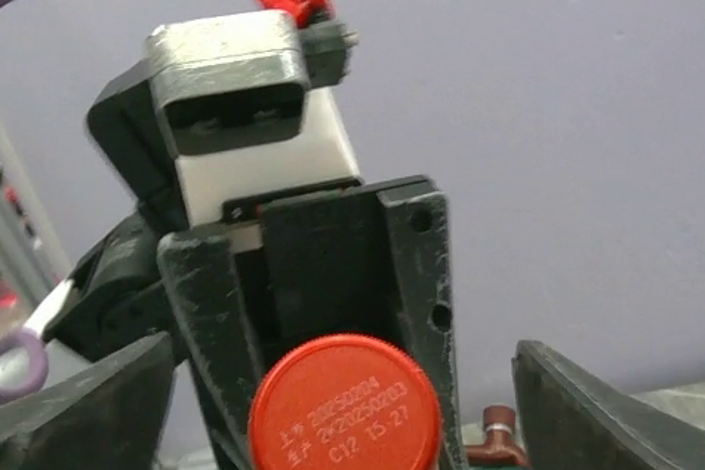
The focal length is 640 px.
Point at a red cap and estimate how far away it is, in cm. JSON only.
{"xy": [347, 408], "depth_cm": 13.0}
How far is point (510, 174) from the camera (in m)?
0.629
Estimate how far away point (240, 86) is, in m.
0.173
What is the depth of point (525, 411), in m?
0.140
